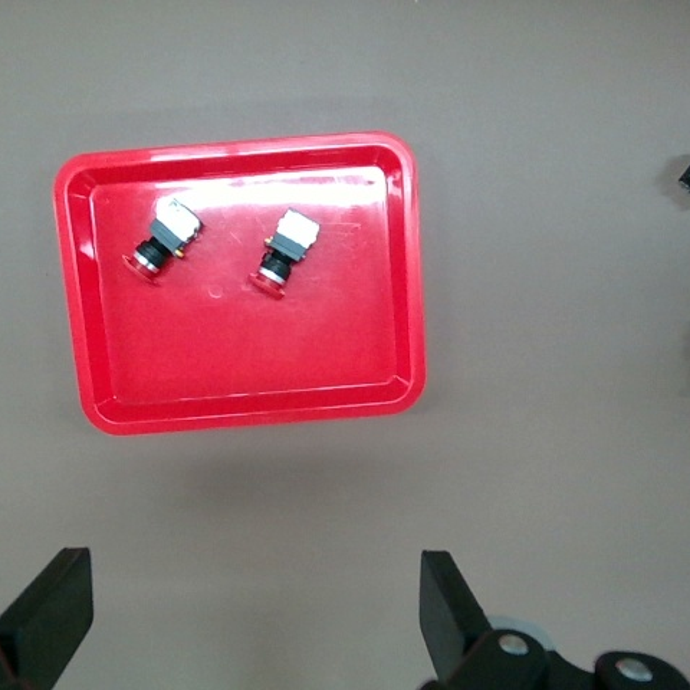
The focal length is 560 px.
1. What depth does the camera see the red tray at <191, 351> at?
From where the picture was taken, the red tray at <191, 351> is about 552 mm away.
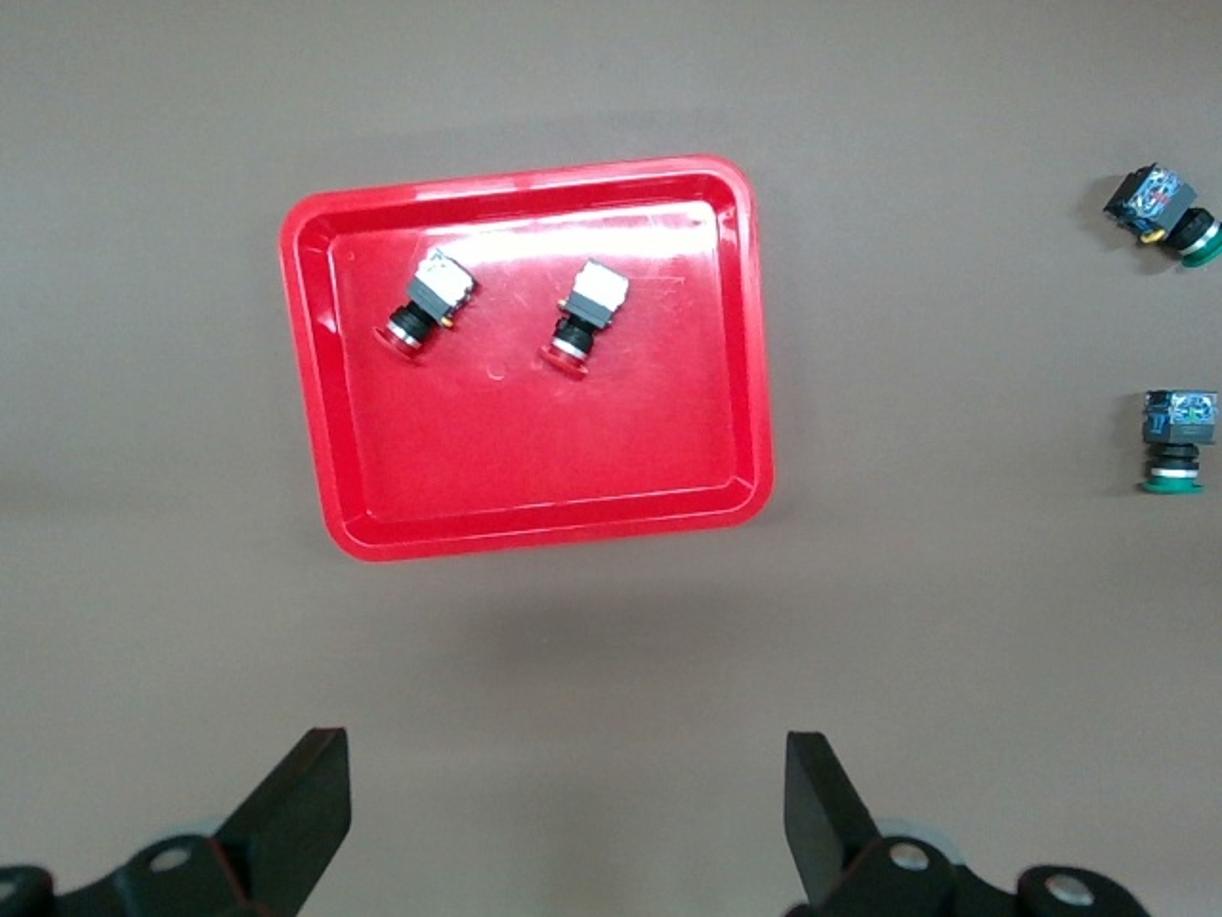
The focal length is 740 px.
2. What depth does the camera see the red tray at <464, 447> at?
From where the picture was taken, the red tray at <464, 447> is about 561 mm away.
